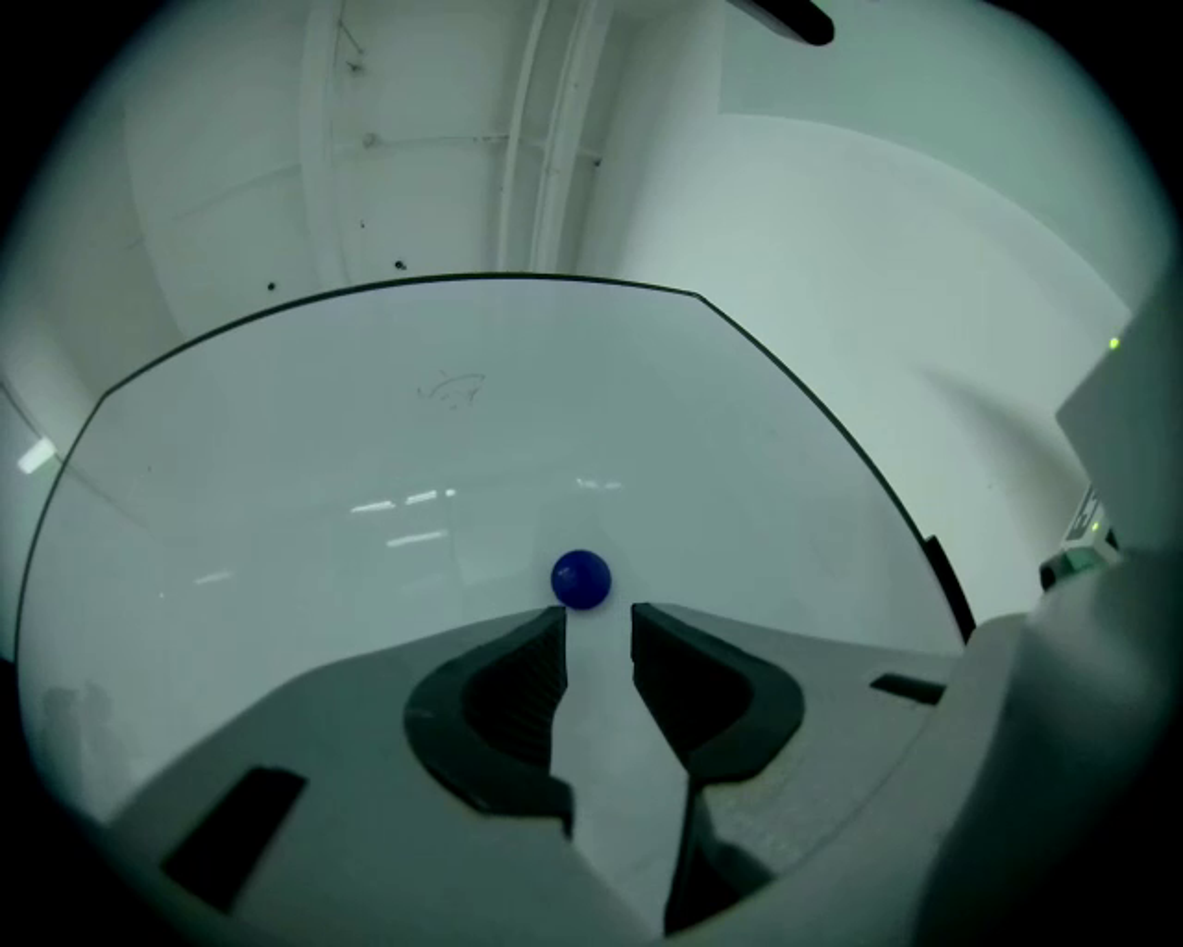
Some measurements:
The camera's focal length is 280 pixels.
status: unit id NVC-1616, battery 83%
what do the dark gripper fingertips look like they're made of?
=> black rubber or plastic
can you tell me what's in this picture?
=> a fisheye view of an open gripper with dark fingertips reaching toward a small round blue object on a shiny white table, with pale walls behind it.
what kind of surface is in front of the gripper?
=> a glossy white tabletop with a dark edge
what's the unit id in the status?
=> NVC-1616
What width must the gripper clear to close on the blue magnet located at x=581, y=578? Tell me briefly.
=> Just about 28 mm.
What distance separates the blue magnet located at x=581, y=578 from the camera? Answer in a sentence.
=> The camera is 126 mm from the blue magnet located at x=581, y=578.
